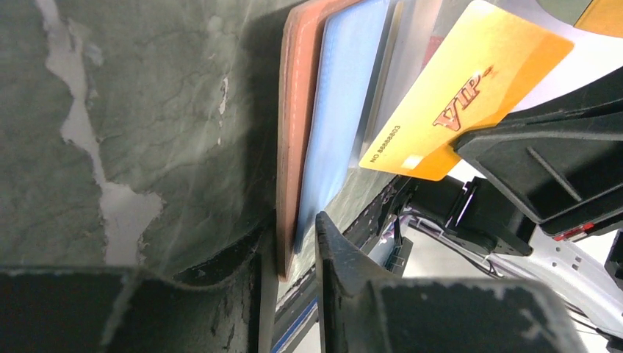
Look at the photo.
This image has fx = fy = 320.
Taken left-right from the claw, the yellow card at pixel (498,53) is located 80 millimetres to the right.
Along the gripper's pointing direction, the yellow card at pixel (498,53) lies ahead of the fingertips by 37 millimetres.
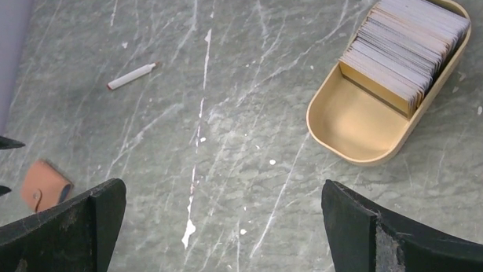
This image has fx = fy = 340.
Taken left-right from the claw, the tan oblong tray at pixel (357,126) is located 146 millimetres to the right.
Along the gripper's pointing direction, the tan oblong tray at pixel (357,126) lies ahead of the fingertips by 189 millimetres.
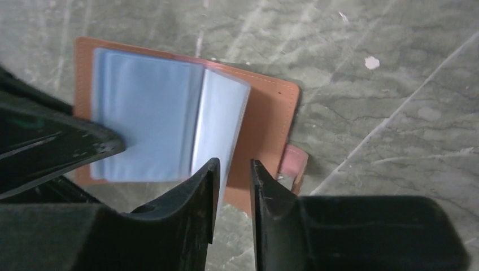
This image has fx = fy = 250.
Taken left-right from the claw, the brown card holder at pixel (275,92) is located 26 millimetres to the right.
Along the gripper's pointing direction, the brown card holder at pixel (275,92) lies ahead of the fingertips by 44 millimetres.
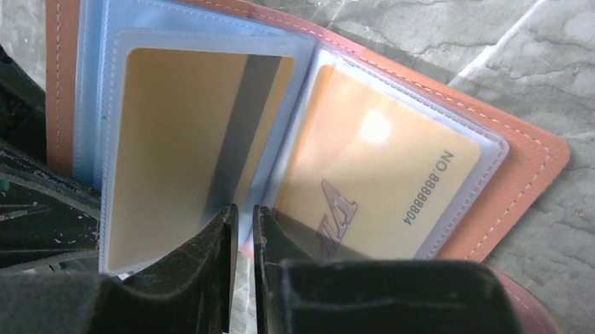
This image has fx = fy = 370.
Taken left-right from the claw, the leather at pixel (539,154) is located 75 millimetres to the right.
